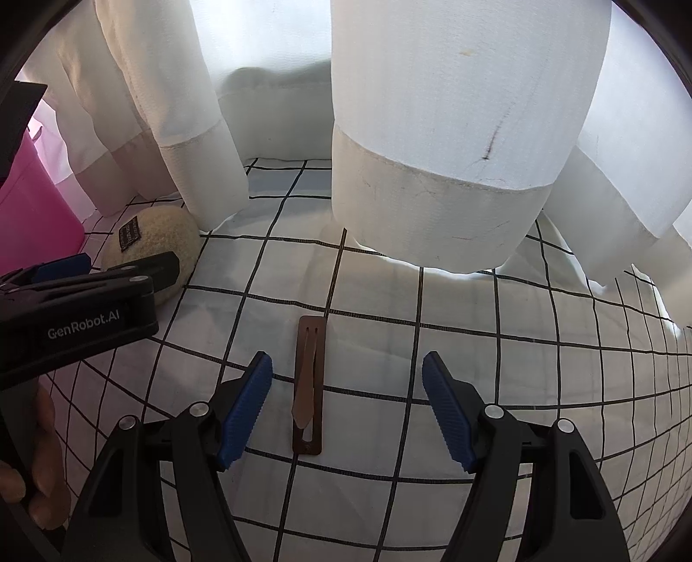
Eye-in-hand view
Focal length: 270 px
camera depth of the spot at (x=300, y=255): 15.3cm.
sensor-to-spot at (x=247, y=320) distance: 13.6cm.
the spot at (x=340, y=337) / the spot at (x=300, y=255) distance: 5.4cm.
